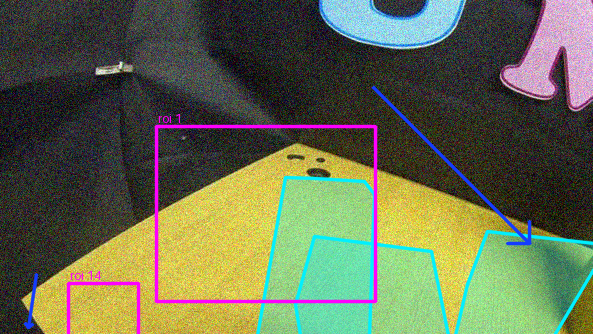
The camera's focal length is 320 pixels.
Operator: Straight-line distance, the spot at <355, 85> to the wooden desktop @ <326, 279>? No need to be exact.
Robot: 47 centimetres
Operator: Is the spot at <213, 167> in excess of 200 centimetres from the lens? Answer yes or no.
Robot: no
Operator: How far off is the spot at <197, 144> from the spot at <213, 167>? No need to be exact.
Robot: 8 centimetres
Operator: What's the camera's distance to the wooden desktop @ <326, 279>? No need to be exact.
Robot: 39 centimetres
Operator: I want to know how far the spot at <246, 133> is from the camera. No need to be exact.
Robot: 81 centimetres
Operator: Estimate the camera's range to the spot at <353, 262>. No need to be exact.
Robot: 43 centimetres
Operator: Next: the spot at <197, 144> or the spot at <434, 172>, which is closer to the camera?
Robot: the spot at <434, 172>
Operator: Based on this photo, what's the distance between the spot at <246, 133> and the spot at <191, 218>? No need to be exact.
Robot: 37 centimetres
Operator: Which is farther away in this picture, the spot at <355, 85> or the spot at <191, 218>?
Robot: the spot at <355, 85>
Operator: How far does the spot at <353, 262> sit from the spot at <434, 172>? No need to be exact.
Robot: 36 centimetres
